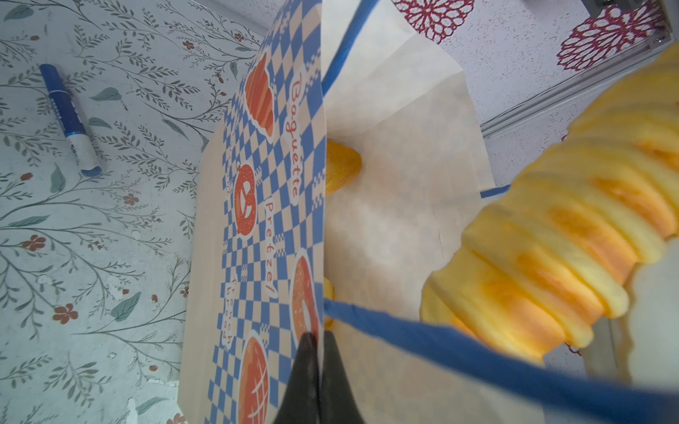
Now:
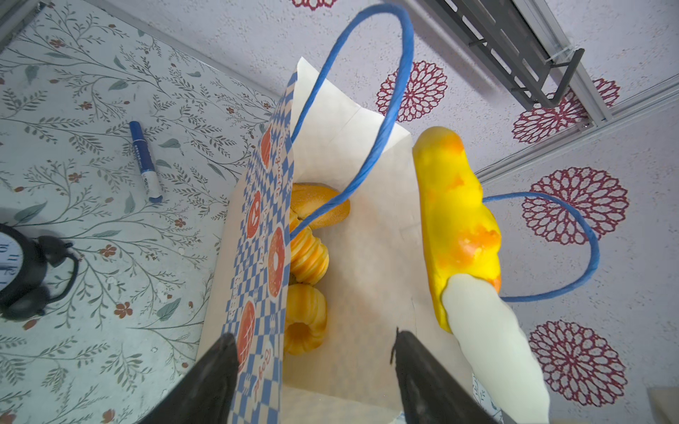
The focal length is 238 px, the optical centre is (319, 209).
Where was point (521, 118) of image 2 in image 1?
[573, 34]
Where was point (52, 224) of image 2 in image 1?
out of view
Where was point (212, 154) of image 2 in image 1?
[168, 106]
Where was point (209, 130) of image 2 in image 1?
[161, 74]
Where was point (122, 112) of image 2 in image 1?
[29, 52]
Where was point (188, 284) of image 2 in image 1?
[149, 275]
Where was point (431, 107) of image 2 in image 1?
[454, 27]
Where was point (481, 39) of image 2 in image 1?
out of view
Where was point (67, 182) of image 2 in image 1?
out of view
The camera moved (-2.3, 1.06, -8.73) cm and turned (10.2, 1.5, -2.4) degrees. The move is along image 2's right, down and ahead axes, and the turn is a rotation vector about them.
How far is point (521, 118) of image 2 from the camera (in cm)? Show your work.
Match in image 1: (573, 34)
Lens distortion: small, but non-square pixels can throw off triangulation
Depth: about 64.8 cm
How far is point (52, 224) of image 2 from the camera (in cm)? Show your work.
Match in image 1: out of view, so can't triangulate
Depth: about 29.5 cm
